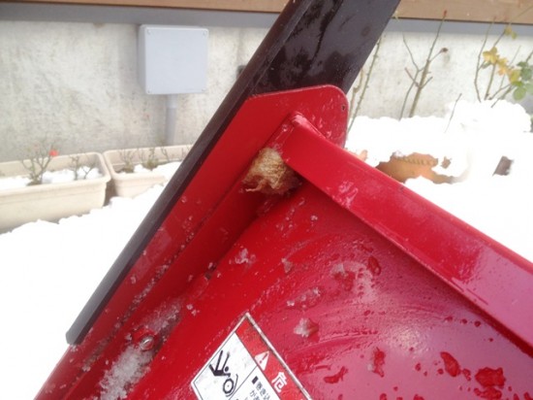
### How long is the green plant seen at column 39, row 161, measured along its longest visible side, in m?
I'd put the green plant seen at column 39, row 161 at 0.204 m.

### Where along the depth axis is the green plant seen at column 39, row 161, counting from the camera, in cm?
About 280.9 cm from the camera.

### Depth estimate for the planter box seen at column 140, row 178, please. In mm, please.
Depth: 2910 mm.

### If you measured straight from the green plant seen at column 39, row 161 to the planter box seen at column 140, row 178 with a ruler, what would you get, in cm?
~45.6 cm

